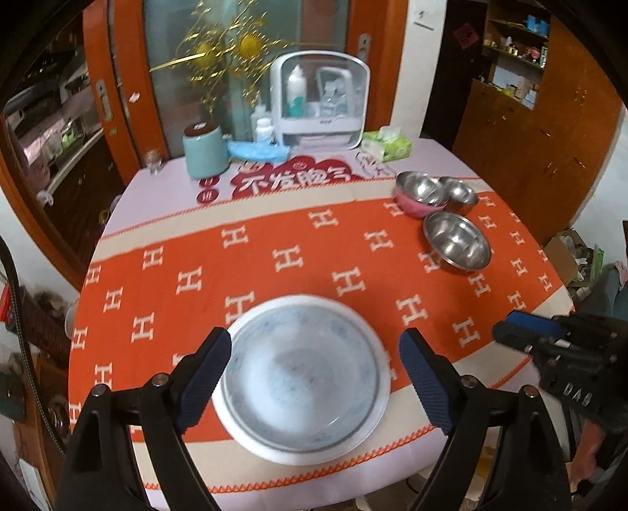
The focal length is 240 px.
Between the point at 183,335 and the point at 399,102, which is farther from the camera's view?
the point at 399,102

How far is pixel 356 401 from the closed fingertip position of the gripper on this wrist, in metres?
0.18

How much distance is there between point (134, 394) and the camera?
0.06 metres

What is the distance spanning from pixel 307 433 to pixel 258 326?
0.15 meters

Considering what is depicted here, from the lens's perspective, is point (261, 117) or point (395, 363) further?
point (261, 117)

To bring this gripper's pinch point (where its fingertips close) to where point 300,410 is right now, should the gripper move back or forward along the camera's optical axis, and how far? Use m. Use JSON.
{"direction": "forward", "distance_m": 0.121}

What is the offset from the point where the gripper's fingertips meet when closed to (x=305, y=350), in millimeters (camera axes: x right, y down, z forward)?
(-8, 73, 167)

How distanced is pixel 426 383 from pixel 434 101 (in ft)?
8.21

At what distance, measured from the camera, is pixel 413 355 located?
3.82 inches

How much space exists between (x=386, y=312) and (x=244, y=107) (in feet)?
2.33

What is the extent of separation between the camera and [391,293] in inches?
14.67

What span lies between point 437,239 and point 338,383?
336 mm

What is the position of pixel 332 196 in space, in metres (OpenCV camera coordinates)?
(0.044, -0.155, 0.518)

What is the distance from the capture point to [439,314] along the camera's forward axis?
35.0cm

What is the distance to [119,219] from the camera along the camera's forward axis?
0.47 metres

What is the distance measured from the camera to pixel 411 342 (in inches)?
3.94

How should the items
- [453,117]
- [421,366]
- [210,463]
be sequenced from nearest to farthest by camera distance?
1. [421,366]
2. [210,463]
3. [453,117]

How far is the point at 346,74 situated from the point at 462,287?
0.57 metres

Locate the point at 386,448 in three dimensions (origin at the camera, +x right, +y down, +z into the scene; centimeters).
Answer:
(9.3, 22.9, 23.1)

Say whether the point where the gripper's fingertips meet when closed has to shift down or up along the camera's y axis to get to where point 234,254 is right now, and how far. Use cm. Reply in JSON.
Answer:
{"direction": "up", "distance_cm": 5.6}

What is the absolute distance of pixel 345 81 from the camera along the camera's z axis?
0.49m

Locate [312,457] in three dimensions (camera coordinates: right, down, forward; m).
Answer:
(0.000, 0.217, 0.213)

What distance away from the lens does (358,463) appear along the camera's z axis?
221 mm

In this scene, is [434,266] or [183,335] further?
[434,266]

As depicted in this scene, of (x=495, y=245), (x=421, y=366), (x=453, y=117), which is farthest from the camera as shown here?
(x=453, y=117)

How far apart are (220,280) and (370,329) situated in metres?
0.24

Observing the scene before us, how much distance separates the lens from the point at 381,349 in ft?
0.98
